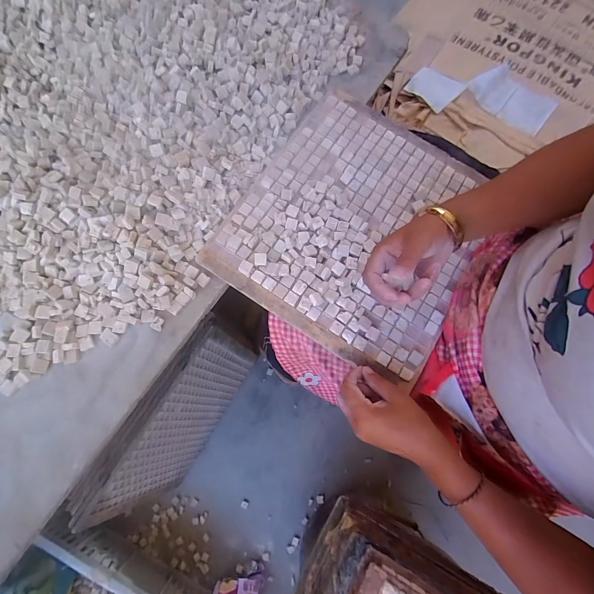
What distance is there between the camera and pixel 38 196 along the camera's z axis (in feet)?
1.324

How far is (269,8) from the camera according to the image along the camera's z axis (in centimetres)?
53.3

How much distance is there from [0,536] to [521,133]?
4.960 ft

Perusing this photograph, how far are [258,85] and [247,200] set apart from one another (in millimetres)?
177

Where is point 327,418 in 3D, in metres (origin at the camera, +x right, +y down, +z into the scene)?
(0.078, 0.313, 0.811)

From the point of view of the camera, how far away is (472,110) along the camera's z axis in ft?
3.523

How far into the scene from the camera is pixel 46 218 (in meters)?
0.396

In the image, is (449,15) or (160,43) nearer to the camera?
(160,43)

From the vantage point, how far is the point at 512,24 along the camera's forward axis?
119.6 cm

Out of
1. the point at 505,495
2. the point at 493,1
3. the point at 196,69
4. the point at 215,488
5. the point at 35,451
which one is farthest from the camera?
the point at 493,1

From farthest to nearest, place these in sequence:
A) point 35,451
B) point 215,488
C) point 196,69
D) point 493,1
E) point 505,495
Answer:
point 493,1
point 215,488
point 196,69
point 35,451
point 505,495

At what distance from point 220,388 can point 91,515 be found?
0.996ft

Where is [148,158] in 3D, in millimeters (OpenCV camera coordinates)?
(-198, -184, 420)

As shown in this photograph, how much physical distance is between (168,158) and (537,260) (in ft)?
1.469

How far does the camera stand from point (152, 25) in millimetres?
464

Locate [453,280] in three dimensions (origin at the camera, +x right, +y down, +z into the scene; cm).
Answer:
(21.1, -2.2, 42.7)

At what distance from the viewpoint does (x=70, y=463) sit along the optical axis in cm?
35.5

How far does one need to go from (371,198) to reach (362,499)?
0.725 meters

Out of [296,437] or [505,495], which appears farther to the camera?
[296,437]

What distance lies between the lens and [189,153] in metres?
0.421

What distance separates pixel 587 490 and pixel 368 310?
266 millimetres

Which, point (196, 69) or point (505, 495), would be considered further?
point (196, 69)

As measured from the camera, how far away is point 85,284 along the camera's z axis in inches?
15.47
